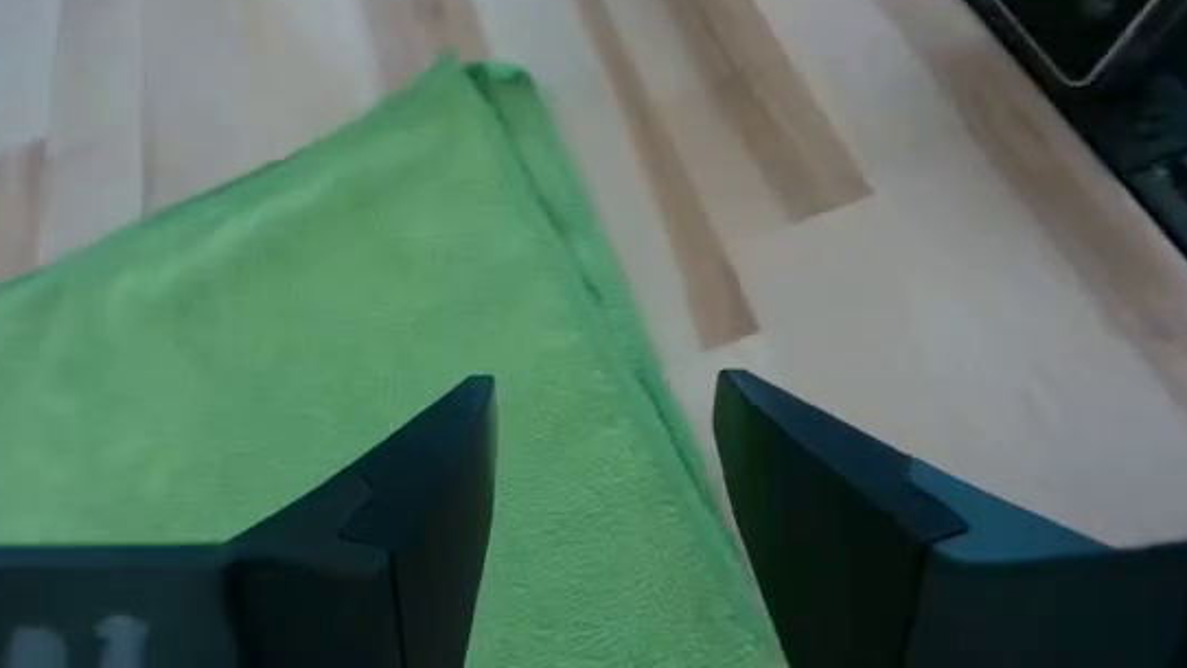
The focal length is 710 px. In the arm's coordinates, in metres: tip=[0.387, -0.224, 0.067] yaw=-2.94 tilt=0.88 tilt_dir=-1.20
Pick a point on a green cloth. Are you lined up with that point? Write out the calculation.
Green cloth: at (123, 404)
Where the gripper would land if it went straight down: (640, 505)
Offset right in the image ≈ -0.155 m
Offset up in the image ≈ 0.037 m
Image right, in the arm's axes = (cos(yaw), sin(yaw)) = (cos(-2.94), sin(-2.94)) = (-0.980, -0.200)
Image up, in the arm's axes = (-sin(yaw), cos(yaw)) = (0.200, -0.980)
Move = offset right · image right + offset up · image up = -0.155 · (-0.980, -0.200) + 0.037 · (0.200, -0.980) = (0.159, -0.005) m
New position = tip + move = (0.387, -0.224) + (0.159, -0.005) = (0.546, -0.229) m
Distance to move = √(0.159² + (-0.005)²) = 0.159 m
Lined up (within 0.02 m)? 0.159 ≥ 0.02, so no
